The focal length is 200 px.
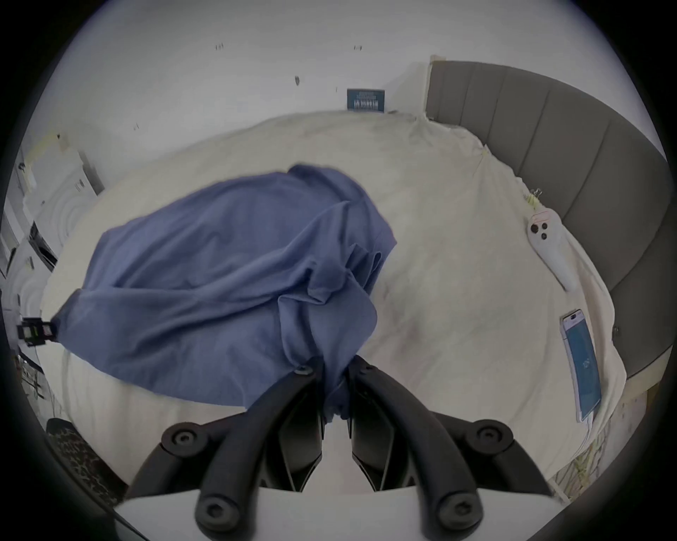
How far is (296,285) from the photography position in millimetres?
177

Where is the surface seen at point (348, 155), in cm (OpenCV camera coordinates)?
(1.9, -21.8, 33.7)

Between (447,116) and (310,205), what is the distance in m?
0.69

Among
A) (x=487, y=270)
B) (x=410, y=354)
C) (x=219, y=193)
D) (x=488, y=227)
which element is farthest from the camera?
(x=219, y=193)

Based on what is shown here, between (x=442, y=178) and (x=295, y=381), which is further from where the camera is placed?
(x=442, y=178)

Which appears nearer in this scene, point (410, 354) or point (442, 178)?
point (410, 354)

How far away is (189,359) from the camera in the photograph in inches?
5.43

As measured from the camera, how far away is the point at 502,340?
0.460 feet

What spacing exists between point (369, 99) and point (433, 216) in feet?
2.85

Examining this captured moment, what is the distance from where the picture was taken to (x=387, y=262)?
194 millimetres

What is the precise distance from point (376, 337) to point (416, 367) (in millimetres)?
41

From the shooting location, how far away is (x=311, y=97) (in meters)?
0.68

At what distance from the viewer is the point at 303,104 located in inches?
27.71

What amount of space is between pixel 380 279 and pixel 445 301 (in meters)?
0.07

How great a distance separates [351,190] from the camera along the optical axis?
0.23 metres

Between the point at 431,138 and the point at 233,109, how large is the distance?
894 mm

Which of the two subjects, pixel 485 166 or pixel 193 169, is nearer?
pixel 485 166

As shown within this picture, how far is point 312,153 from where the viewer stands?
0.35 metres

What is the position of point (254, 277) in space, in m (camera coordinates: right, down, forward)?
(-0.080, 0.006, 0.179)

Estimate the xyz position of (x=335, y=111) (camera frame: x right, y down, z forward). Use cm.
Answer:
(-1.6, -72.3, 71.7)

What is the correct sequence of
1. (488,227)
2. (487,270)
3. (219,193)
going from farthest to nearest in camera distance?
(219,193) → (488,227) → (487,270)

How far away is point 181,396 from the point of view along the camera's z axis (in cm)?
11.7

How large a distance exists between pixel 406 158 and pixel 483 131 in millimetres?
318
